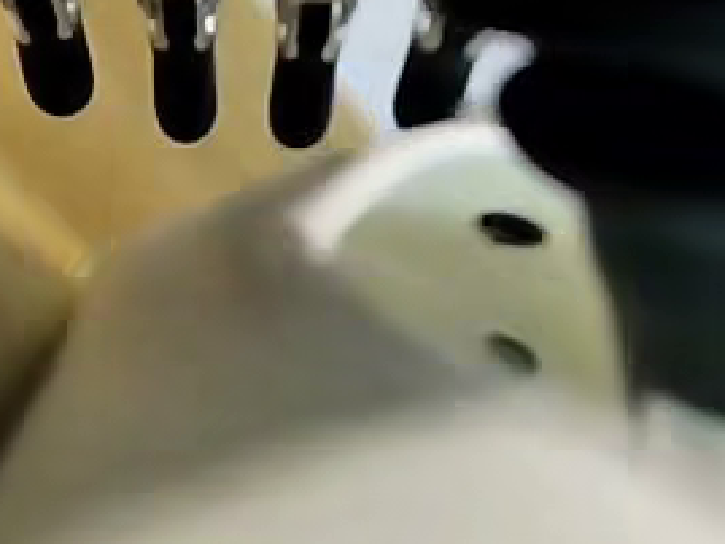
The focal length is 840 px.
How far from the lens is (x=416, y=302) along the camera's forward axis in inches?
4.64

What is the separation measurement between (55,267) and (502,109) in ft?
0.436

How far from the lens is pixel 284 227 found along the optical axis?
0.394 feet

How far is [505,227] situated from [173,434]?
6.5 centimetres

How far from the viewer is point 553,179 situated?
6.9 cm

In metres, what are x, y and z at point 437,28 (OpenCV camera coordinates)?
(0.010, -0.032, 0.113)

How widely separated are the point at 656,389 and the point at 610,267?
0.011m

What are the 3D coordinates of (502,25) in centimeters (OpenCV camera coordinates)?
(1.0, -1.9, 6.4)

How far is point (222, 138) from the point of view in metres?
0.195

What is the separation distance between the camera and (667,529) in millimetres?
75

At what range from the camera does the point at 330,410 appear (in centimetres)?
9.4

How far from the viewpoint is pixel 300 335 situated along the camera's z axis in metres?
0.108

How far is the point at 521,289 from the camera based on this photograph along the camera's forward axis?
12.3cm

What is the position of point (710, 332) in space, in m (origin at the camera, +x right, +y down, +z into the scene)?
(0.024, 0.004, 0.061)

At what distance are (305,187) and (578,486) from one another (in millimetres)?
64

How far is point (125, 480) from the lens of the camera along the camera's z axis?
9.0 centimetres

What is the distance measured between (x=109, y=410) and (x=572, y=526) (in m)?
0.058

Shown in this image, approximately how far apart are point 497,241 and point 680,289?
0.250 feet

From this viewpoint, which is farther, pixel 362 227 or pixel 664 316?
pixel 362 227
